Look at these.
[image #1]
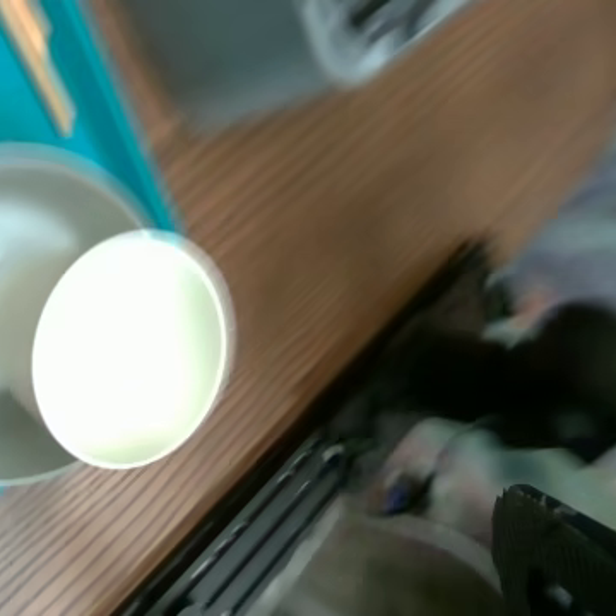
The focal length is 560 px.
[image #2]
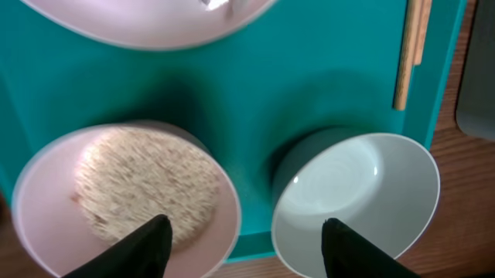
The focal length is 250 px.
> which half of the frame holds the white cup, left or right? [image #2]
Right.
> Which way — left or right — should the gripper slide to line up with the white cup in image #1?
Left.
